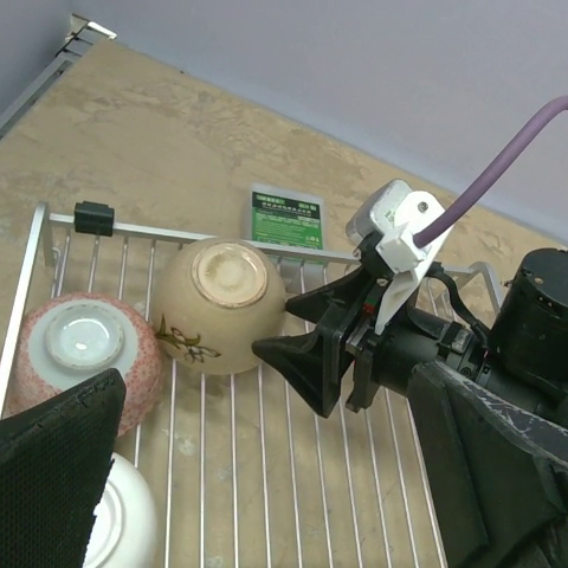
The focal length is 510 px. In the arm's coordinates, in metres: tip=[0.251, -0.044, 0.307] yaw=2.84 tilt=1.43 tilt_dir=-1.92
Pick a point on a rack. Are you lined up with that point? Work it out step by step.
Rack: pixel (289, 488)
Where the gripper would land if lowered vertically: (167, 528)
Gap right in the picture ≈ 0.096 m
Gap up in the picture ≈ 0.037 m
Picture right, in the arm's axes = (cos(yaw), sin(yaw)) = (cos(2.84), sin(2.84)) = (-0.955, 0.297)
Picture up, in the arm's axes = (-sin(yaw), cos(yaw)) = (-0.297, -0.955)
Move = gap right × picture right + gap up × picture up = 0.096 × (-0.955, 0.297) + 0.037 × (-0.297, -0.955) = (-0.103, -0.007) m
Goal = tip + move = (0.251, -0.044) + (-0.103, -0.007) = (0.148, -0.051) m
Distance to move = √((-0.103)² + (-0.007)²) = 0.103 m
Lined up (within 0.02 m)? 0.103 ≥ 0.02, so no
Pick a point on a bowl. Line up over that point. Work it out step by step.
Bowl: pixel (219, 296)
Where the gripper would land if lowered vertically: (167, 528)
Gap right in the picture ≈ 0.006 m
Gap up in the picture ≈ 0.144 m
Picture right, in the arm's axes = (cos(yaw), sin(yaw)) = (cos(2.84), sin(2.84)) = (-0.955, 0.297)
Picture up, in the arm's axes = (-sin(yaw), cos(yaw)) = (-0.297, -0.955)
Move = gap right × picture right + gap up × picture up = 0.006 × (-0.955, 0.297) + 0.144 × (-0.297, -0.955) = (-0.048, -0.136) m
Goal = tip + move = (0.251, -0.044) + (-0.048, -0.136) = (0.203, -0.180) m
Distance to move = √((-0.048)² + (-0.136)²) = 0.144 m
Lined up before moving (within 0.02 m)? 0.144 ≥ 0.02, so no
